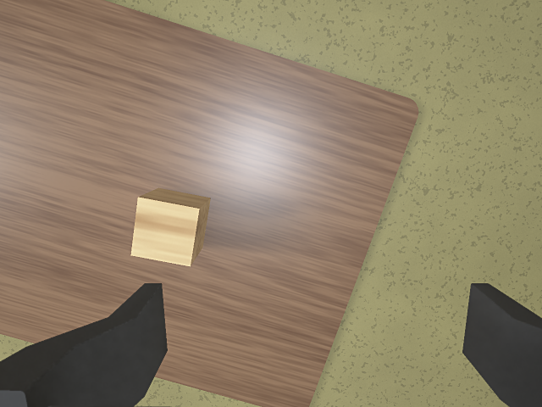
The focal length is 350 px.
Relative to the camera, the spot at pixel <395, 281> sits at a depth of 24.7 centimeters.
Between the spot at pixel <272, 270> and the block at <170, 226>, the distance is 7.9 centimeters.
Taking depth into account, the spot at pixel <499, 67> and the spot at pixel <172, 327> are 27.7 centimeters apart.
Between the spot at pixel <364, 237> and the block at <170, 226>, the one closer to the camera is the block at <170, 226>.
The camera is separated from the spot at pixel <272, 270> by 24.4 centimeters.
